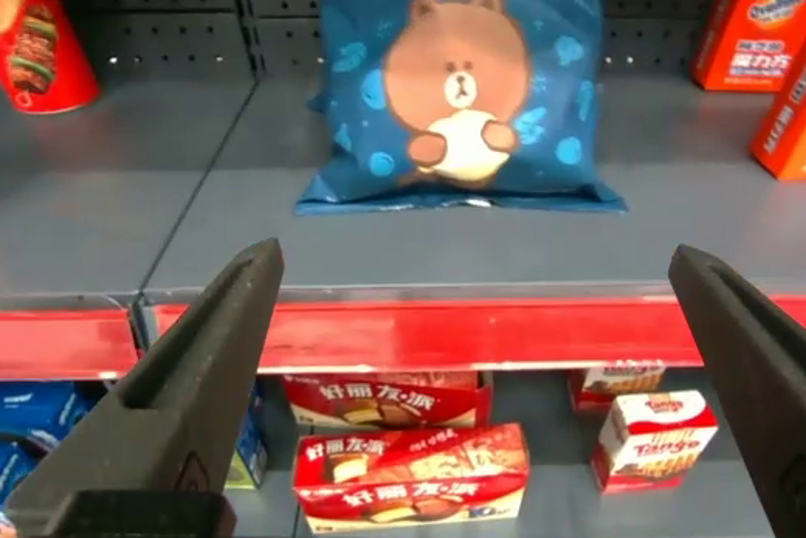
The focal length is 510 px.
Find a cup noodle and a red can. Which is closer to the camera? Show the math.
Cup noodle: at (440, 475), depth ≈ 52.4 cm
Red can: at (17, 24), depth ≈ 39.0 cm
Depths: 39.0 < 52.4
Closer: red can
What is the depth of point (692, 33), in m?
0.489
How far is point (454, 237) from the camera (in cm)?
31.8
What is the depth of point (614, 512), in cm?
60.7
